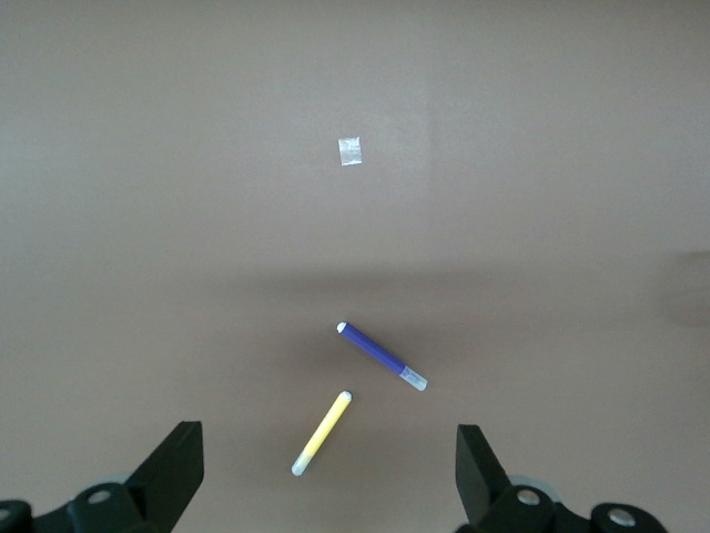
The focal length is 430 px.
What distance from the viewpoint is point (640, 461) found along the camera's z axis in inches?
21.77

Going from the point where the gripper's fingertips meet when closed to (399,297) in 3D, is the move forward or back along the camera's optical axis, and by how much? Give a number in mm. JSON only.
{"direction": "forward", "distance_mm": 360}

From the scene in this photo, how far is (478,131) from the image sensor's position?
48.6 centimetres

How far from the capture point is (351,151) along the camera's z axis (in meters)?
0.495

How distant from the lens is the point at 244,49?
479 mm

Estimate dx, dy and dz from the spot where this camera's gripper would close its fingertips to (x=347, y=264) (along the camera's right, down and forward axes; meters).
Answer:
(-0.003, -0.070, 0.355)

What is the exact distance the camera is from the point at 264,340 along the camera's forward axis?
54.0 centimetres

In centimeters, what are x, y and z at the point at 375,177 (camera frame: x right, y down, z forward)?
(2.0, -10.9, 50.0)

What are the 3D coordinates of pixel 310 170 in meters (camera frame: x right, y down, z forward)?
(-0.056, -0.117, 0.501)

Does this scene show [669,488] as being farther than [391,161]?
Yes

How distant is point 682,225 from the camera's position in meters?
0.497

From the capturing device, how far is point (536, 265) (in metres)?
0.511

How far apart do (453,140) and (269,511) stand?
539mm

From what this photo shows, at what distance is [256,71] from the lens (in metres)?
0.483

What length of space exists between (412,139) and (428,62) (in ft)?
0.276

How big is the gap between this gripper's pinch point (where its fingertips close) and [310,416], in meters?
0.416

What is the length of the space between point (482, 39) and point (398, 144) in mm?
143

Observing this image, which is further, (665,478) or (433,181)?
(665,478)

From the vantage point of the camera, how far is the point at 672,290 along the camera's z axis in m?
0.511

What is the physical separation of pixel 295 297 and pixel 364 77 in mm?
267

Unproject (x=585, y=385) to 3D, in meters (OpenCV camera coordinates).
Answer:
(0.285, 0.144, 0.536)

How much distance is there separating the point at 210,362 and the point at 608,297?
500 mm

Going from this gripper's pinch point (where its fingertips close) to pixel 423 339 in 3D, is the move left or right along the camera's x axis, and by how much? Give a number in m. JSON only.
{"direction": "right", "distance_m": 0.090}

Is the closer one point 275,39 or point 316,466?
point 275,39

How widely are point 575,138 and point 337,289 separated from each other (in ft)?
1.062

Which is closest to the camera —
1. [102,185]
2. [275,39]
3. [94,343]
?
[275,39]

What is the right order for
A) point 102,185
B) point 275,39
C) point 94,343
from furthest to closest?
1. point 94,343
2. point 102,185
3. point 275,39
